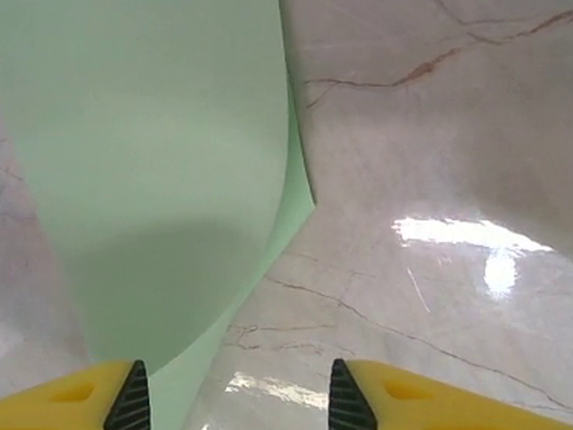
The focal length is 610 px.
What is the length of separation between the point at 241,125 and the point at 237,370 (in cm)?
7.3

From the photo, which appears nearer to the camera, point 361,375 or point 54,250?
point 361,375

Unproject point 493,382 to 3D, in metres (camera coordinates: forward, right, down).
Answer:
(0.129, 0.041, 0.033)

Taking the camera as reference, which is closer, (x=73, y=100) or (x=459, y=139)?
(x=459, y=139)

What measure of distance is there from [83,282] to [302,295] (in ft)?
0.27

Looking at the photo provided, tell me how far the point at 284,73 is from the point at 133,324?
4.00 inches

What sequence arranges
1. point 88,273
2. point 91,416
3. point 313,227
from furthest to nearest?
point 88,273
point 313,227
point 91,416

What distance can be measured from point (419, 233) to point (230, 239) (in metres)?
0.05

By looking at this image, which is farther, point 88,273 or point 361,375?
point 88,273

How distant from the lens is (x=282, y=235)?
139 millimetres

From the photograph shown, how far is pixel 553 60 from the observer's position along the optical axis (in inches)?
3.75

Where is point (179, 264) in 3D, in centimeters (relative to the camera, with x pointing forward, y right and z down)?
(16.2, -2.9, 1.3)

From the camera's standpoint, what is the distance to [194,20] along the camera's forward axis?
0.12 meters

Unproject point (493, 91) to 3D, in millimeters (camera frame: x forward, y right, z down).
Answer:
(102, 34, -20)

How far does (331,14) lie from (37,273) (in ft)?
0.47

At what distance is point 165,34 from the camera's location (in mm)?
129

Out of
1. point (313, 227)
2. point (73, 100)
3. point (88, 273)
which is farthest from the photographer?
point (88, 273)

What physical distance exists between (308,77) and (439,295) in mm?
50

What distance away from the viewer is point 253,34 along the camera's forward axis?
11.9 centimetres

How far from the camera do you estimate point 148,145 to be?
5.81 inches

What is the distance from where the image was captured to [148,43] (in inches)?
5.24

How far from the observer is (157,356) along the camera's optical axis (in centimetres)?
18.6

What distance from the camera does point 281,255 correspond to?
0.465 feet
